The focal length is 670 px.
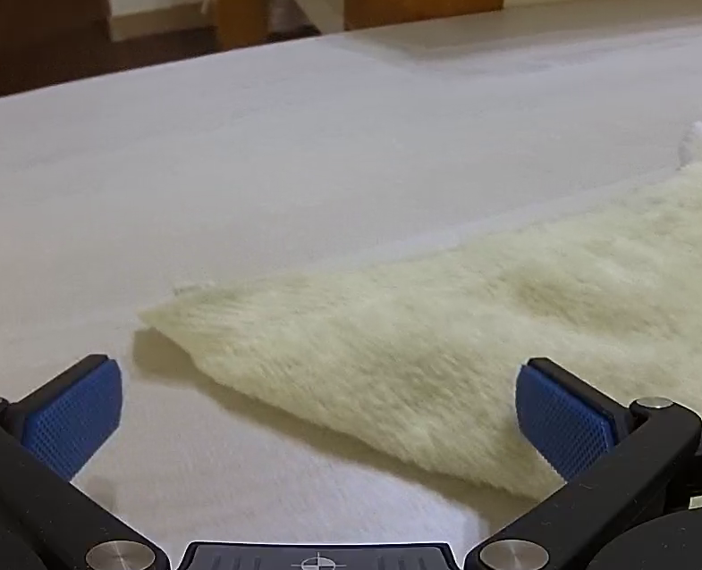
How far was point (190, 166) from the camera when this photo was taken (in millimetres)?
269

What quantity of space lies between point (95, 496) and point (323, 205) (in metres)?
0.14

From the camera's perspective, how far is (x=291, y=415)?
0.18 metres

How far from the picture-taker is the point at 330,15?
47.3cm

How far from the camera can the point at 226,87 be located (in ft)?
1.05

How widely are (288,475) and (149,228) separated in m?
0.12

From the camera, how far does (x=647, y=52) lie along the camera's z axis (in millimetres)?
359

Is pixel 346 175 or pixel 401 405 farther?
pixel 346 175

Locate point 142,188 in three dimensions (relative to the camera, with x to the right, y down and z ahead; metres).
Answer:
(-0.084, -0.038, 0.259)

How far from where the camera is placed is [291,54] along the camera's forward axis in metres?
0.34

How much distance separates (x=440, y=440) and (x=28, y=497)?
0.12 metres

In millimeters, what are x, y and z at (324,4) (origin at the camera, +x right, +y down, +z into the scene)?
(-19, -212, 478)

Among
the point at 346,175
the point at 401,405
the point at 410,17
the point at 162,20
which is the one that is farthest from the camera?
the point at 162,20

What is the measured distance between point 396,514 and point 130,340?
9.8cm

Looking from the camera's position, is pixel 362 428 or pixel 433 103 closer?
pixel 362 428

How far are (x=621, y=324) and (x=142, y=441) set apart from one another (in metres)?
0.14

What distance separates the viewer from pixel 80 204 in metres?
0.25

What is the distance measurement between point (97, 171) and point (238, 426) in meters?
0.14

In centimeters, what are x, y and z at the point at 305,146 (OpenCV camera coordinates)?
(-1.9, -5.9, 28.0)

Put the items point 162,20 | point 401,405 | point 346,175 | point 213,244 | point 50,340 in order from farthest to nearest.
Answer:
point 162,20, point 346,175, point 213,244, point 50,340, point 401,405

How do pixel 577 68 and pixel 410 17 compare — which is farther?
pixel 410 17

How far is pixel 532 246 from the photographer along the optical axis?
20.8 centimetres

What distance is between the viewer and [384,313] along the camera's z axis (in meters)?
0.19
